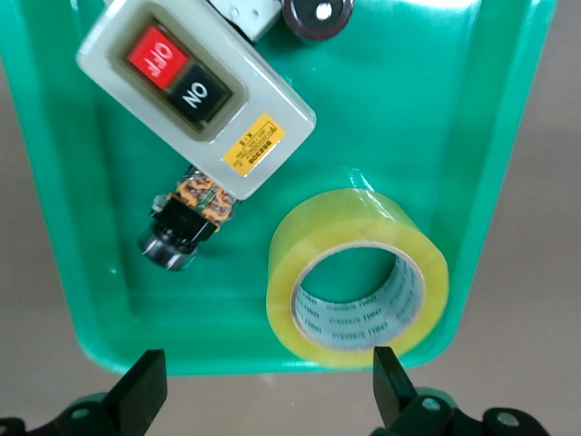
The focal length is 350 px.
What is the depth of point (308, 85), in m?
0.20
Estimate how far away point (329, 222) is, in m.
0.19
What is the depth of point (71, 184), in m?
0.18
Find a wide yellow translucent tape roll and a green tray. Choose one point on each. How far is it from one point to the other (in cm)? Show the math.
Wide yellow translucent tape roll: at (333, 335), depth ≈ 23.9 cm
Green tray: at (416, 93), depth ≈ 20.6 cm
Gap across the image ≈ 16.0 cm
Depth gap = 23.9 − 20.6 = 3.3 cm
Total distance = √(gap across the image² + depth gap²) = √(16.0² + 3.3²) = 16.3 cm
